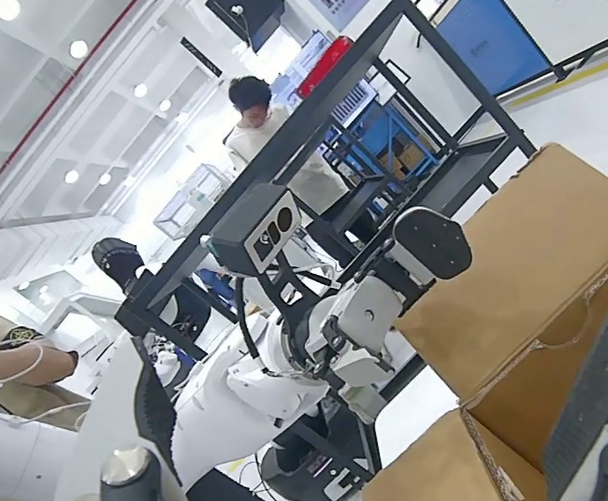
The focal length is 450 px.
[INFO] the spot at pixel [571, 300] depth estimate (metres): 0.344
[INFO] depth at the spot at pixel [537, 337] (metres): 0.350
[INFO] the spot at pixel [310, 334] depth estimate (metres): 0.367
[INFO] closer to viewer the spot at pixel [492, 247] vs the spot at pixel [347, 322]: spot at pixel [347, 322]
